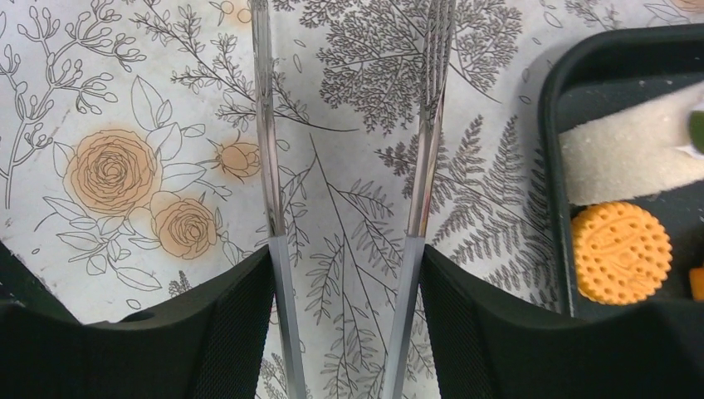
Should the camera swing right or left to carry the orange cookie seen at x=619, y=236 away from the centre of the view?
left
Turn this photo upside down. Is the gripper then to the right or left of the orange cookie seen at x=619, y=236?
right
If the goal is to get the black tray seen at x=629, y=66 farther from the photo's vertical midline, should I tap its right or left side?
left
